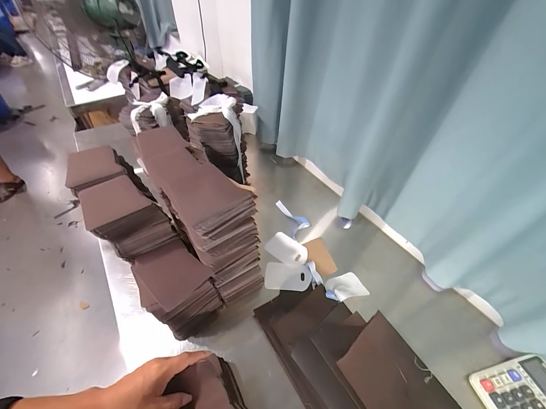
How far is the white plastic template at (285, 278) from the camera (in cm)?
58.8
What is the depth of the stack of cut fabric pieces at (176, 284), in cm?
47.1
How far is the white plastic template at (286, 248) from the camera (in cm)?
64.0
